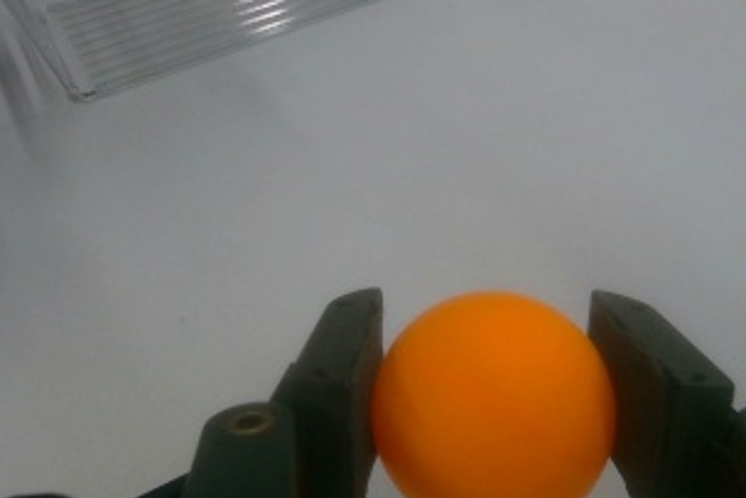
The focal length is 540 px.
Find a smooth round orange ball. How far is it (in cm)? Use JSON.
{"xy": [492, 396], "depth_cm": 7.2}
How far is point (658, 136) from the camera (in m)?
0.24
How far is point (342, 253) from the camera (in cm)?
20.2
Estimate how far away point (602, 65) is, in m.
0.27
